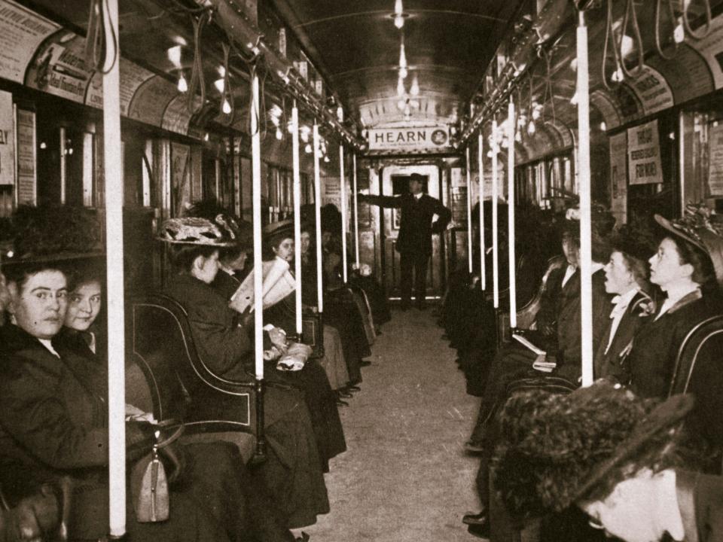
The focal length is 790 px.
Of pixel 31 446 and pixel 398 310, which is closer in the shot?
pixel 31 446

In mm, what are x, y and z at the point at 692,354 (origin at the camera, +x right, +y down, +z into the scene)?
(1142, 290, 2719)

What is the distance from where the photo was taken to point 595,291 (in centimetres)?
415

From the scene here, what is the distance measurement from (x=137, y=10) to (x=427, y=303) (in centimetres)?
816

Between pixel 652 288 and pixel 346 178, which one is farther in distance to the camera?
pixel 346 178

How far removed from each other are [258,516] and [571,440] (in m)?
1.82

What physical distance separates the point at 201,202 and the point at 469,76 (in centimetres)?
534

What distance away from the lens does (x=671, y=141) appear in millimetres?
6070

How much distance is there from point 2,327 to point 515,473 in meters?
1.73

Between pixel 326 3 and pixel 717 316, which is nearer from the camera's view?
pixel 717 316

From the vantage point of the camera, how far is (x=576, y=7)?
120 inches

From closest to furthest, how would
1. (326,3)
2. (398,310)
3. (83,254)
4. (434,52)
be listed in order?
(83,254) → (326,3) → (434,52) → (398,310)

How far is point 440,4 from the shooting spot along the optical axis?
6.17 m

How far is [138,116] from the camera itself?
598 cm

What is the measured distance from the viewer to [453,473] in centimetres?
447

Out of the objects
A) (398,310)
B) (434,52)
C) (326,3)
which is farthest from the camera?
(398,310)

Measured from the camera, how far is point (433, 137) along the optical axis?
1277 centimetres

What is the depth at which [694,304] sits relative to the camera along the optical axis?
304cm

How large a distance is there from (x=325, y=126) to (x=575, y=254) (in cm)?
386

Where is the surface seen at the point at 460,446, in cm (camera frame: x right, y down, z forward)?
(63, 111, 498)

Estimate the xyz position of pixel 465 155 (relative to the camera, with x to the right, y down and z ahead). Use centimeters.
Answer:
(169, -188, 1278)

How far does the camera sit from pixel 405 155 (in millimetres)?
12844

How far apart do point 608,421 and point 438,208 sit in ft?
32.3
